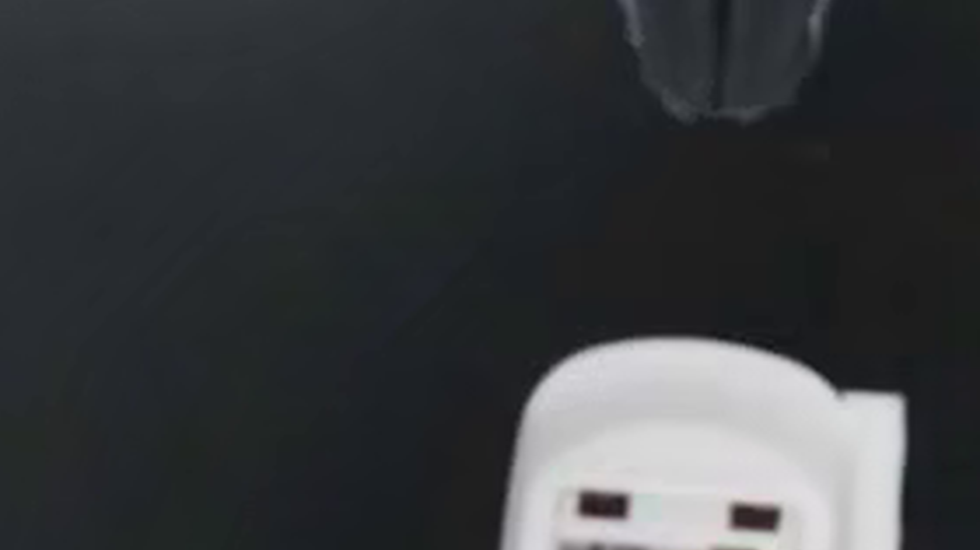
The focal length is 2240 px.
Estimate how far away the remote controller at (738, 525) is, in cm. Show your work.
Actual size ≈ 5.7 cm
Endpoints: (506, 515), (901, 533)
Size in the image = √((901 − 506)² + (533 − 515)²) = 395 px
Depth = focal length × actual size ÷ size in the image = 2240 × 5.7 ÷ 395 = 32.3 cm
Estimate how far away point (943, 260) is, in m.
0.334
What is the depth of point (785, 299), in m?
0.332
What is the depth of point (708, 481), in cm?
30.0
